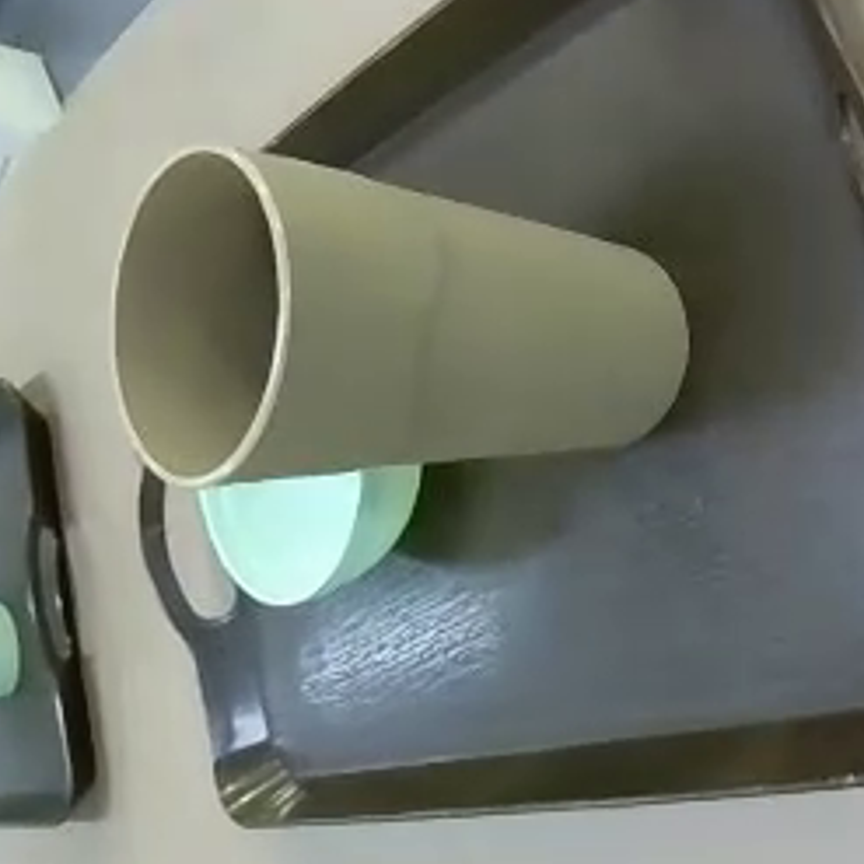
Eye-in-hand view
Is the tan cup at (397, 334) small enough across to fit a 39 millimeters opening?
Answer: No
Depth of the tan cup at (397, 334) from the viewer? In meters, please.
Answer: 0.295 meters
